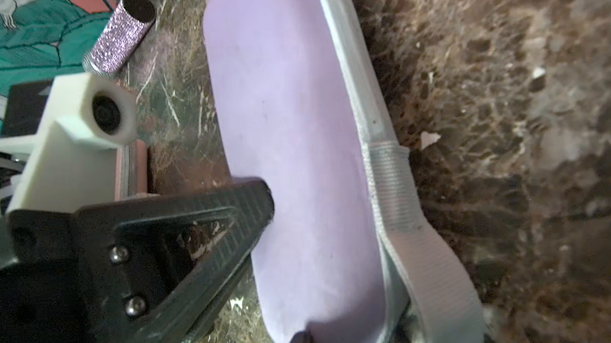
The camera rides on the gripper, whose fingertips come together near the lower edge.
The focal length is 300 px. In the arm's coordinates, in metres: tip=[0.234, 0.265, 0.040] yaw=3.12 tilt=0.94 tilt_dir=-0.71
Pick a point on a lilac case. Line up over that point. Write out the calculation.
Lilac case: at (283, 106)
Where the gripper would land: (348, 337)
Error right in the picture: about -0.030 m
Error up in the picture: about 0.073 m
Picture right, in the arm's axes = (cos(yaw), sin(yaw)) = (cos(3.12), sin(3.12)) = (-1.000, 0.022)
Picture up, in the arm's axes = (-sin(yaw), cos(yaw)) = (-0.022, -1.000)
Move = error right * picture right + error up * picture up = -0.030 * (-1.000, 0.022) + 0.073 * (-0.022, -1.000) = (0.028, -0.074) m
Goal = tip + move = (0.234, 0.265) + (0.028, -0.074) = (0.262, 0.191) m
Distance to move = sqrt(0.028^2 + (-0.074)^2) = 0.079 m
Already lined up (within 0.02 m)? 0.079 >= 0.02, so no
